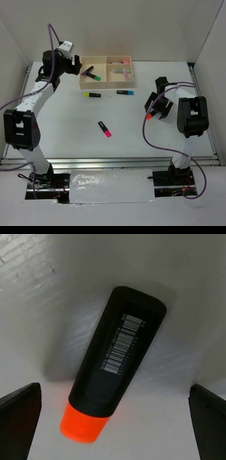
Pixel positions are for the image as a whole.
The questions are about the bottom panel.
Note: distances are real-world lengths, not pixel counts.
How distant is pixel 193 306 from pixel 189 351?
0.025 metres

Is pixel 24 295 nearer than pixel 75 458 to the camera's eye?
Yes

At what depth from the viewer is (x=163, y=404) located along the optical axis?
156 mm

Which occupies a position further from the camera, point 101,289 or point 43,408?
point 43,408

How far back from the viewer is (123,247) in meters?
0.101

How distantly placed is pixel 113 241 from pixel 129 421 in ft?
0.372

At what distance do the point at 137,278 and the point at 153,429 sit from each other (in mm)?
107

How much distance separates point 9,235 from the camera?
10.4 cm

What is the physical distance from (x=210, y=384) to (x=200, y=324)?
0.041 metres

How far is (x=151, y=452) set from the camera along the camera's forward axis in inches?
7.62

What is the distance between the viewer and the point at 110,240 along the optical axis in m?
0.100

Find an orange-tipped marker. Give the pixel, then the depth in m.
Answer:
(112, 358), 0.119 m

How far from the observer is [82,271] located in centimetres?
10.9

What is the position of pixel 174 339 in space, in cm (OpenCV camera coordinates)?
(2.9, -0.3, 12.4)

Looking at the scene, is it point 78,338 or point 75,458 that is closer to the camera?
point 78,338

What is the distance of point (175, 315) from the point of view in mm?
116

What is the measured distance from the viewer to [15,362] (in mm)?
149

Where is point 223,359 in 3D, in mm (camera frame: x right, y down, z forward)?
(55, 6, 128)
